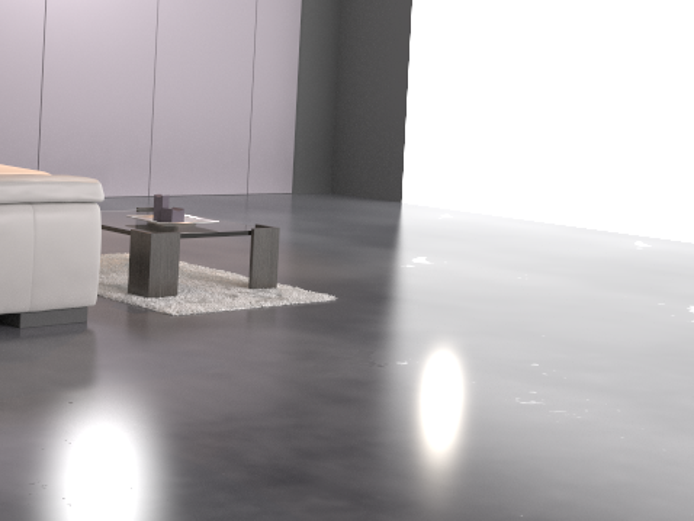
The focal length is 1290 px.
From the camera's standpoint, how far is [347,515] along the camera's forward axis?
111 inches

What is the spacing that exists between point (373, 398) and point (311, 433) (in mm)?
463

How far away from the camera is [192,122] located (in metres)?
10.2

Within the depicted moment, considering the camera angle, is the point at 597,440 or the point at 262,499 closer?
the point at 262,499

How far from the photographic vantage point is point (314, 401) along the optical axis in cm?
381

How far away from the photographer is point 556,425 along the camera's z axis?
3.71 m

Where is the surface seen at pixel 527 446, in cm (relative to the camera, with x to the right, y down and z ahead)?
(47, 48, 348)

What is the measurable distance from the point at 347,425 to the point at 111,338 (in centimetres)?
127

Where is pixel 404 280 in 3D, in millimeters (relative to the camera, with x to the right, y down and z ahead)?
(276, 94, 6309)

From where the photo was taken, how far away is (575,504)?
3016 mm

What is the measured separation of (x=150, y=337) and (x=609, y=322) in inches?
78.2

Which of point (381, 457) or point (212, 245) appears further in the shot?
point (212, 245)

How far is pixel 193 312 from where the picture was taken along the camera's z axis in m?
5.09

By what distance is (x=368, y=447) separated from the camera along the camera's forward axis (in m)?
3.36

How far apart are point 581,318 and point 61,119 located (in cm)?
508

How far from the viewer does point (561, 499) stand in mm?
3040

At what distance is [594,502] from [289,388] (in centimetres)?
118

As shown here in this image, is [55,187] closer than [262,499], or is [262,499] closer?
[262,499]

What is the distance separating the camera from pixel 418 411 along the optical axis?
377 centimetres

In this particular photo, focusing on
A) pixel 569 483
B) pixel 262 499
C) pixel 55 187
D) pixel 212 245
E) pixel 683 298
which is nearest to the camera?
pixel 262 499

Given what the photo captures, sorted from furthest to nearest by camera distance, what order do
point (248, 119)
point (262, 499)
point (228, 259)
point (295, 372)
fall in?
point (248, 119) → point (228, 259) → point (295, 372) → point (262, 499)

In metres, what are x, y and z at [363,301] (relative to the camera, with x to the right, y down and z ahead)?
(0.07, 0.17, 5.64)

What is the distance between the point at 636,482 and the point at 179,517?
1.15 metres
